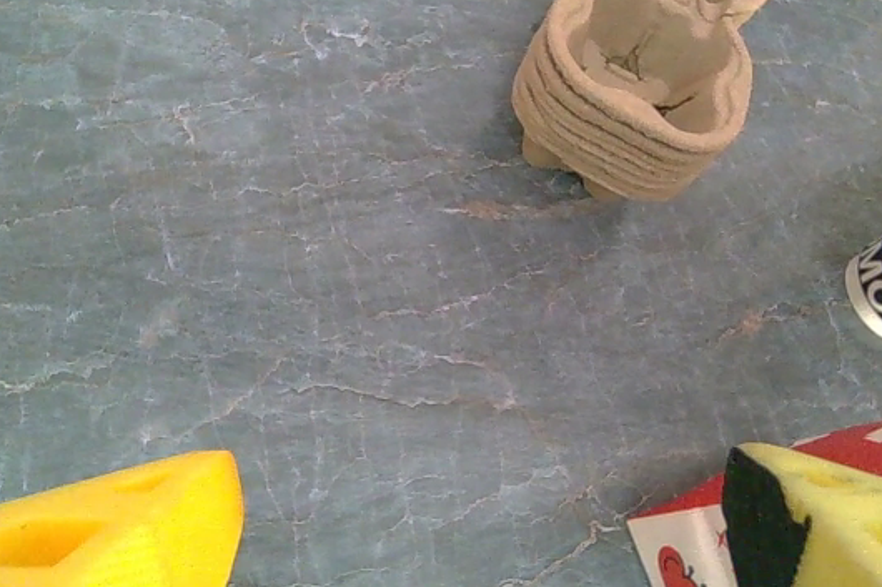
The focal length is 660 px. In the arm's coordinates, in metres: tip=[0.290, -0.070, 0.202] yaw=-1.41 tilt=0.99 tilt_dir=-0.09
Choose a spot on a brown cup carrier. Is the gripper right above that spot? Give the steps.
Brown cup carrier: at (631, 70)
Where the gripper would land: (313, 551)
Gap right in the image ≈ 0.141 m
Gap up in the image ≈ 0.241 m
Image right, in the arm's axes = (cos(yaw), sin(yaw)) = (cos(-1.41), sin(-1.41)) = (0.160, -0.987)
Image up, in the arm's axes = (-sin(yaw), cos(yaw)) = (0.987, 0.160)
Move = gap right · image right + gap up · image up = 0.141 · (0.160, -0.987) + 0.241 · (0.987, 0.160) = (0.260, -0.101) m
New position = tip + move = (0.290, -0.070) + (0.260, -0.101) = (0.550, -0.171) m
Length of the move = √(0.260² + (-0.101)²) = 0.279 m
Lined up (within 0.02 m)? 0.279 ≥ 0.02, so no
